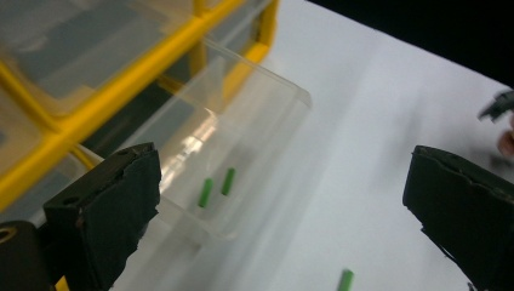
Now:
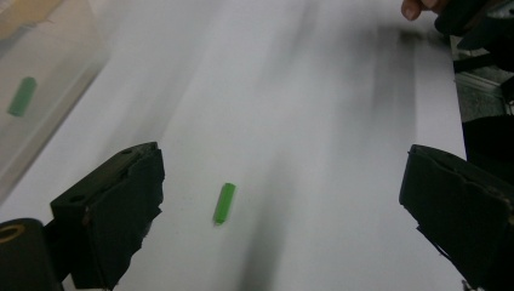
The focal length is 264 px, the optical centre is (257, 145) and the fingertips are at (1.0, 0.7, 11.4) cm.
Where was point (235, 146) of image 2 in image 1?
[353, 238]
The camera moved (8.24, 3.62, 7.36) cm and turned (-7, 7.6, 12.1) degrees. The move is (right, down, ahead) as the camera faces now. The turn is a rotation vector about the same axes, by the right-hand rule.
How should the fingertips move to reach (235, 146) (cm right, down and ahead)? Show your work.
Match in image 1: (353, 238)
Lens distortion: small
Corrected for the turn = (353, 238) rotated by (7, -7.6, -12.1) degrees = (326, 183)
Parallax in x = 326 - 235 = 91 px
Pixels from centre = 326 - 257 = 69 px
Depth = (focal length × move right - pixels from centre × move ahead) / parallax = (264 × 8.24 - 69 × 7.36) / 91 = (2175.36 - 507.84) / 91 = 1667.52 / 91 = 18.3 cm
Right of the camera = (x - centre x) × depth / focal length = (235 - 257) × 18.3 / 264 = -1.5 cm
Down from the camera = (y - centre y) × depth / focal length = (146 - 145) × 18.3 / 264 = 0.1 cm
From the fingertips = (right, down, depth) - fingertips = (-1.5, 0.1, 18.3) - (1.0, 0.7, 11.4) = (-2.5, -0.6, 6.9) cm
Is that point where the fingertips would close? no
